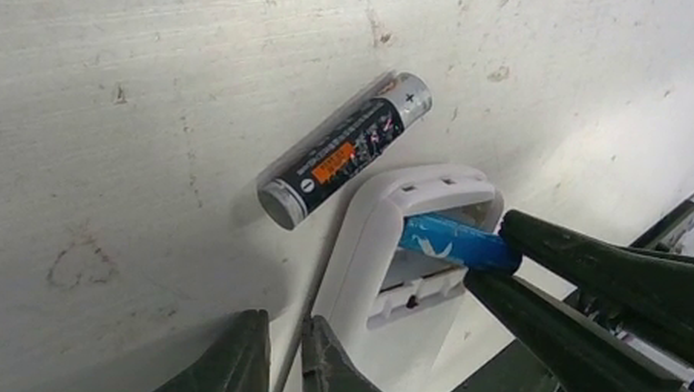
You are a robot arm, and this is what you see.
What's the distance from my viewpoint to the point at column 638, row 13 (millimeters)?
~239 mm
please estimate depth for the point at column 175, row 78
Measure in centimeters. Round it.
~10 cm
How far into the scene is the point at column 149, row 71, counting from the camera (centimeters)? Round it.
~10 cm
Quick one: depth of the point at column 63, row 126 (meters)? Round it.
~0.09 m
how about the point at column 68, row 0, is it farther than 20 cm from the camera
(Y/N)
N
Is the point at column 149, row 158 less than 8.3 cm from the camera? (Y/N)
N
